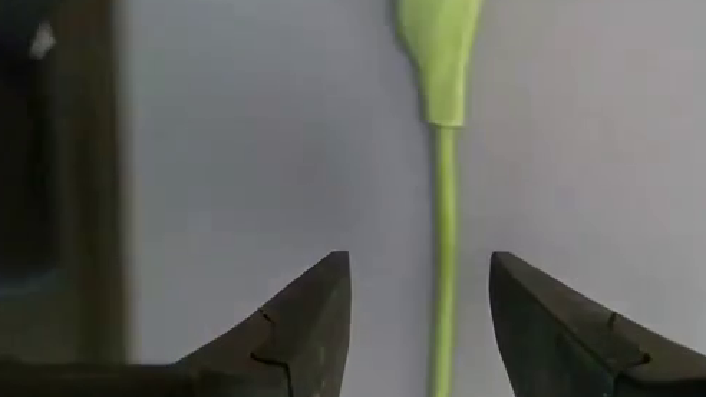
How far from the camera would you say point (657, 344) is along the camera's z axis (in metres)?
0.062

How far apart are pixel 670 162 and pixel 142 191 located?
0.449 ft

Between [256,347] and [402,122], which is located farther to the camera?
[402,122]

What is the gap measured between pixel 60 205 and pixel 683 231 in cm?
17.5

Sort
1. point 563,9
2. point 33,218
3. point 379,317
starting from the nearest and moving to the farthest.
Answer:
point 563,9, point 379,317, point 33,218

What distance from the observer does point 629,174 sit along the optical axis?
109 mm

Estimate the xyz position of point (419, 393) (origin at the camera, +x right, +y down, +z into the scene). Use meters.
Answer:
(0.019, 0.055, 0.129)

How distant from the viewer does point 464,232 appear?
118mm

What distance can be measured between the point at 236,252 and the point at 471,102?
0.074m

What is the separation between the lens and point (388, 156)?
0.386 feet

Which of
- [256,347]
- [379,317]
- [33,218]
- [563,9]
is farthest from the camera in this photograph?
[33,218]

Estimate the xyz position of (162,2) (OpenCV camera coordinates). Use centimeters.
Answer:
(-4.8, -5.0, 12.0)

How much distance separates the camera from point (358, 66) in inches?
4.50

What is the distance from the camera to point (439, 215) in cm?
11.8

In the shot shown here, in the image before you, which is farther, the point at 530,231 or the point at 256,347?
the point at 530,231

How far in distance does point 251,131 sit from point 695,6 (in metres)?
0.109

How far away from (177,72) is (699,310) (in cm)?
14.7

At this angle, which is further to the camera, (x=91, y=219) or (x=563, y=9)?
(x=91, y=219)

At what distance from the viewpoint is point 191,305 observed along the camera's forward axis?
0.444 feet

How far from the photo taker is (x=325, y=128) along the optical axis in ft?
0.390

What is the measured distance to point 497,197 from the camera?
11.5cm

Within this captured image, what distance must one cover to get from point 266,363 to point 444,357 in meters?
0.079

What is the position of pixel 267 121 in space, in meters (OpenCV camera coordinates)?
(-0.022, -0.020, 0.121)
